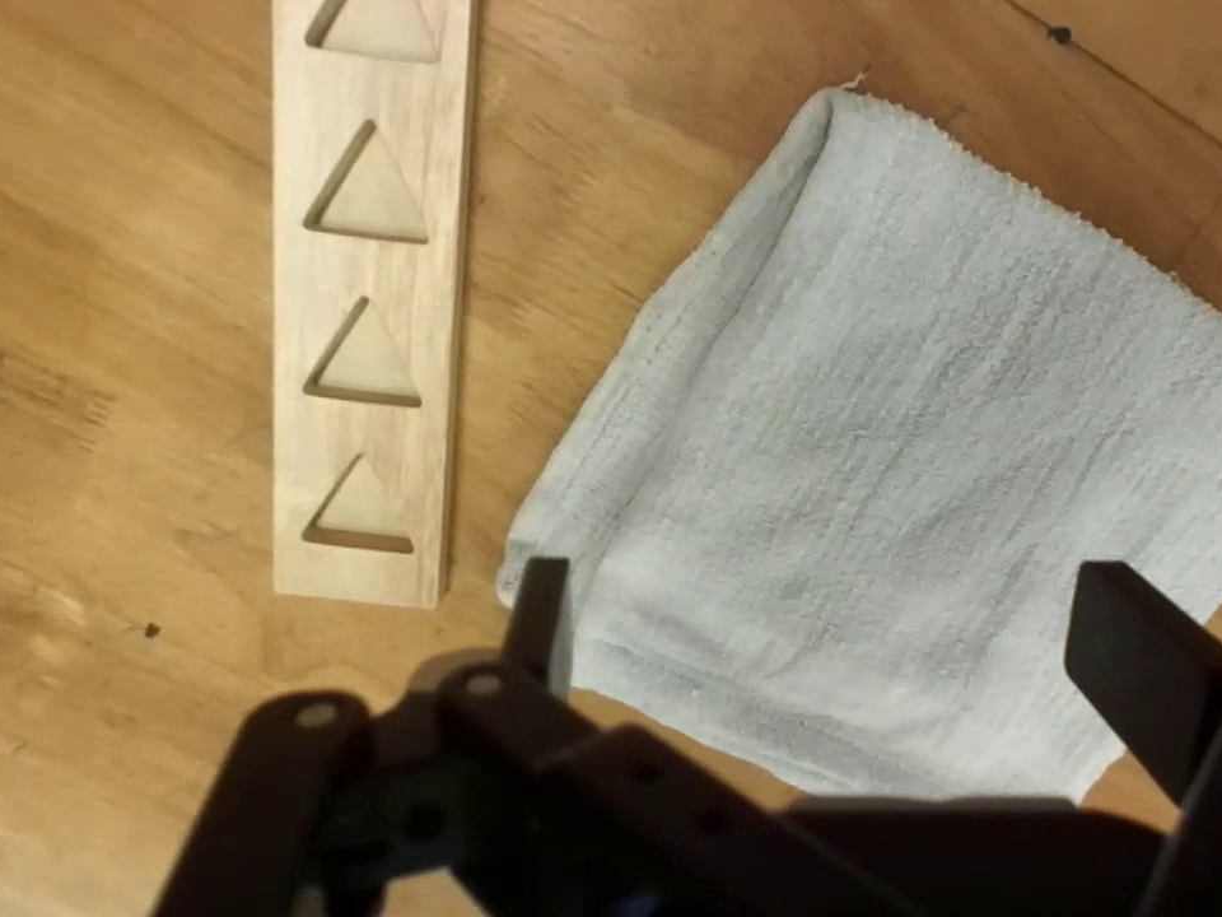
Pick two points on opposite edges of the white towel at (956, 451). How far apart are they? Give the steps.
Real span ≈ 20.6 cm
Edge pixels: (756, 762), (1100, 230)
Span in pixels = sqrt((1100 - 756)^2 + (762 - 230)^2) = 634 px
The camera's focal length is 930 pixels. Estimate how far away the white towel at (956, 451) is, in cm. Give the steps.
Distance = focal length * real span / span in pixels = 930 * 20.6 / 634 = 30.2 cm
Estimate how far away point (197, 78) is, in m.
0.265
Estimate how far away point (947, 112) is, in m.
0.269
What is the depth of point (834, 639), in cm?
31.9
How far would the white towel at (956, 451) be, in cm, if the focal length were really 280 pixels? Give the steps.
Distance = focal length * real span / span in pixels = 280 * 20.6 / 634 = 9.1 cm
